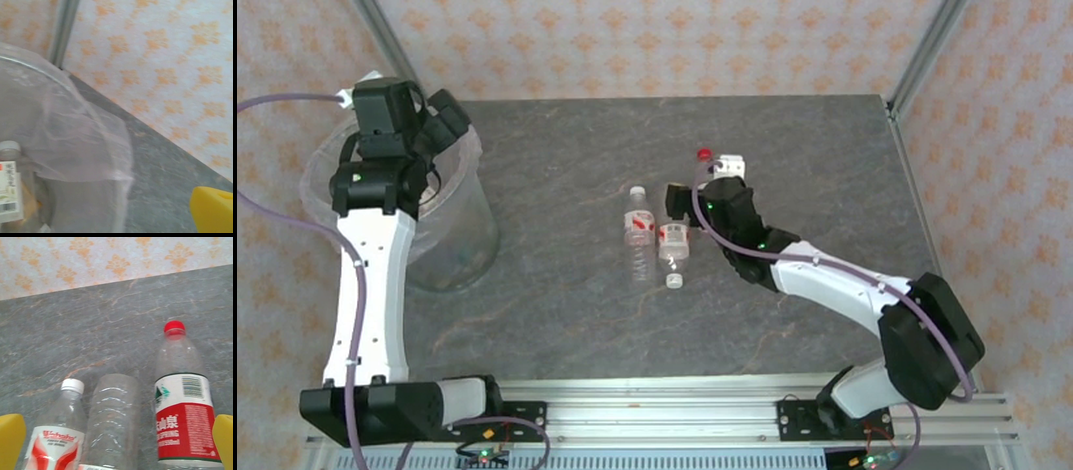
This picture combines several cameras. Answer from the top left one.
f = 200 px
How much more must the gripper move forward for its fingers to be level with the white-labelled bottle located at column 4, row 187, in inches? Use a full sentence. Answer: Projected onto the approach axis, the distance from the fingertips to the white-labelled bottle located at column 4, row 187 comes to 5.9 inches.
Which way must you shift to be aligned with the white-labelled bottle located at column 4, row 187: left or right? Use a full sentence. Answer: Relative to the end effector, the white-labelled bottle located at column 4, row 187 falls on the left.
